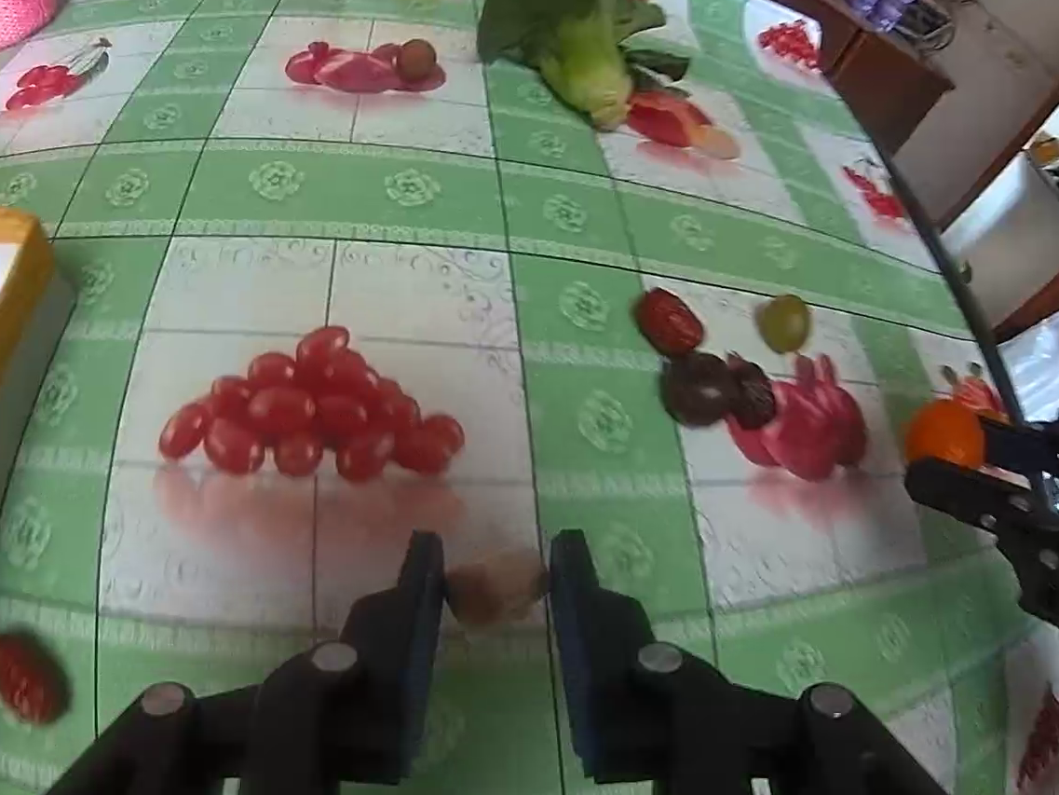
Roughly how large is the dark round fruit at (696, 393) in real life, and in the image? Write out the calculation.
True size ≈ 2.7 cm
Opposite edges: (696, 351), (696, 426)
Size in pixels = 426 − 351 = 75 px
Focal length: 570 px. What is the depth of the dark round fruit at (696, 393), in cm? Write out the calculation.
Depth = focal length × true size ÷ size in pixels = 570 × 2.7 ÷ 75 = 20.5 cm
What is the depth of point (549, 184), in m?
0.249
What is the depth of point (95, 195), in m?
0.192
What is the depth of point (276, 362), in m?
0.177
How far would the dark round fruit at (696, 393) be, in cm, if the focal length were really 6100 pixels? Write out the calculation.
Depth = focal length × true size ÷ size in pixels = 6100 × 2.7 ÷ 75 = 219.6 cm
